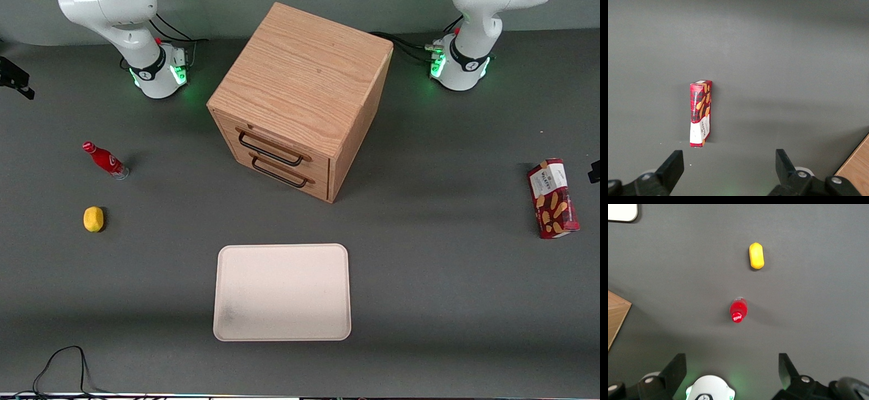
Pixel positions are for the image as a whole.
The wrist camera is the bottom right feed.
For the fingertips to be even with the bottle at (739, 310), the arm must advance 243 millimeters.
